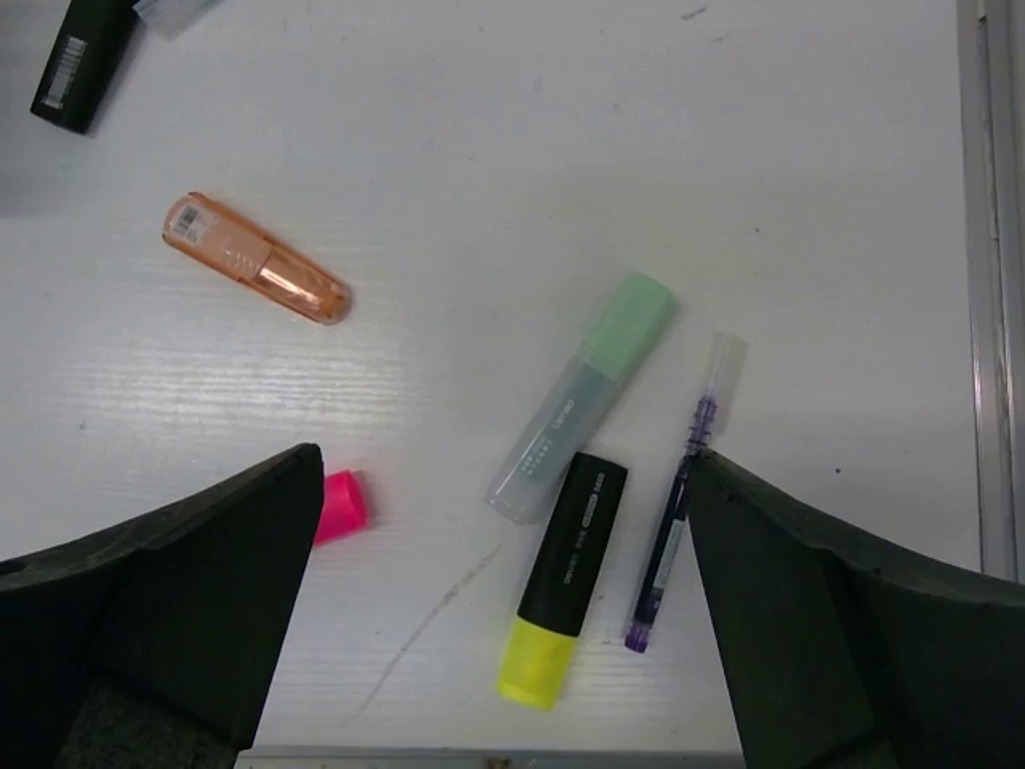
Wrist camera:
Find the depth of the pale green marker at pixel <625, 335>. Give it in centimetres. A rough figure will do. approx. 26 centimetres
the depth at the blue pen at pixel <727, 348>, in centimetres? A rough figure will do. approx. 28 centimetres
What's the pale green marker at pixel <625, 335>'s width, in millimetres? approx. 24 millimetres
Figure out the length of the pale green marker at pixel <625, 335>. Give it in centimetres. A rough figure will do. approx. 12 centimetres
